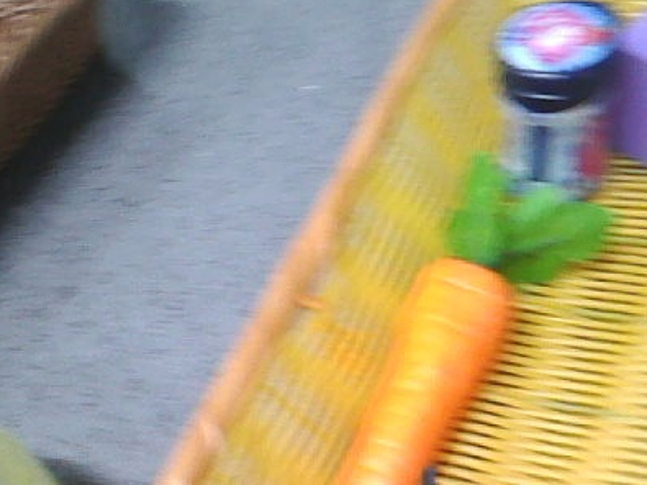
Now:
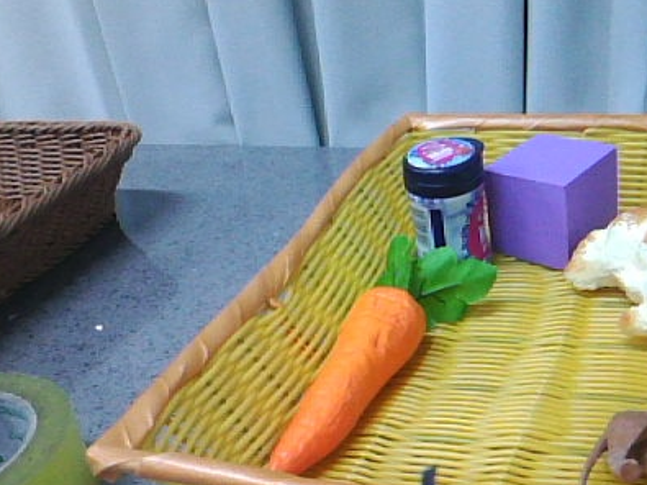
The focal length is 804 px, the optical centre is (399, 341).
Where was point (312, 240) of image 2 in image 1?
[362, 176]
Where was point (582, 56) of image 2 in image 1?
out of view
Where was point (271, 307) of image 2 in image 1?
[304, 308]
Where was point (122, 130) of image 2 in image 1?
out of view
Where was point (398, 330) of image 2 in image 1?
[475, 339]
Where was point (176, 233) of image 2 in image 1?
[179, 81]
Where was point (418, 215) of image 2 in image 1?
[506, 127]
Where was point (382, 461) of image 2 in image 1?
out of view
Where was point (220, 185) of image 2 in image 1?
out of view
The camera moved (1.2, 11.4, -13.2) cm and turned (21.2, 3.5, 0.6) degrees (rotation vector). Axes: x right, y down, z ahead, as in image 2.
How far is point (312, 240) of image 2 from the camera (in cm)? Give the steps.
Same point in image 1: (362, 176)
Lens distortion: small
Without the rotation = (362, 176) rotated by (-21.2, -3.5, -0.6) degrees = (312, 478)
Shift in y = 478 - 240 = 238 px
Pixels from centre = 478 - 341 = 137 px
Depth = (focal length * move down - pixels from centre * move ahead) / shift = (804 * 11.4 - 137 * (-13.2)) / 238 = (9165.6 - (-1808.4)) / 238 = 10974 / 238 = 46.1 cm
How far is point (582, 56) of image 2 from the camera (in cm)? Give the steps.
Same point in image 1: out of view, so can't triangulate
Estimated depth ~ 67.6 cm
